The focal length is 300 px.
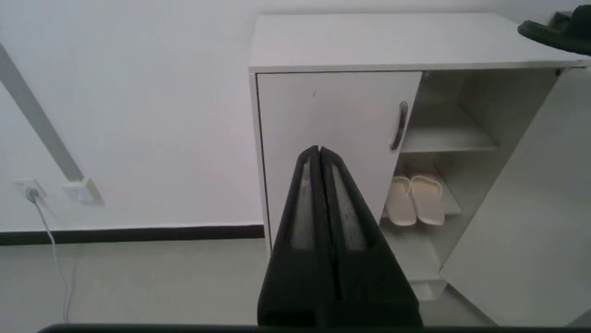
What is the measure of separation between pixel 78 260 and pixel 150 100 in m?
0.729

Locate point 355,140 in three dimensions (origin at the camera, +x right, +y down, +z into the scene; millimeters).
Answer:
(107, -52, 528)

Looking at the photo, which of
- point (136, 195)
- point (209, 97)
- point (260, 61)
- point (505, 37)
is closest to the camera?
point (260, 61)

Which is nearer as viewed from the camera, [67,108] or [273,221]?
[273,221]

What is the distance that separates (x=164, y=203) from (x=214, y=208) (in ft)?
0.548

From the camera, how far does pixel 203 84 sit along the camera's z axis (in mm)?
753

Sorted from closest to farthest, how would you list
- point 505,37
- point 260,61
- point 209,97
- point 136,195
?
1. point 260,61
2. point 505,37
3. point 209,97
4. point 136,195

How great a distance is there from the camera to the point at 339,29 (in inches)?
22.17

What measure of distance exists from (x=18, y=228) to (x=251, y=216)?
84.2 centimetres

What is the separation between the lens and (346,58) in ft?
1.487

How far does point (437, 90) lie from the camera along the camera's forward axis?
801 millimetres

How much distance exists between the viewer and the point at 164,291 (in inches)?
40.02

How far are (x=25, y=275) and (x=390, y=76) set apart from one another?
1.339 metres

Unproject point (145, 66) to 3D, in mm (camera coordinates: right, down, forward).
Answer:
(-355, -247, 717)

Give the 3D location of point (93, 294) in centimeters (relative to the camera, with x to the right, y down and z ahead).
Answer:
(-67.4, 41.6, 100.9)

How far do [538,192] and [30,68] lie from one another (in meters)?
1.143

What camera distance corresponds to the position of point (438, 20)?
2.040ft

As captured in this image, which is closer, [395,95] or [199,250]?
[395,95]

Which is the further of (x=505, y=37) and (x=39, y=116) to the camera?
(x=39, y=116)

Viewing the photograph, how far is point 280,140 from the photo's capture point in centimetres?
51.3

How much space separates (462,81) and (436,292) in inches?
25.64

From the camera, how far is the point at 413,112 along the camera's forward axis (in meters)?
0.755

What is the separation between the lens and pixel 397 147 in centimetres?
53.8
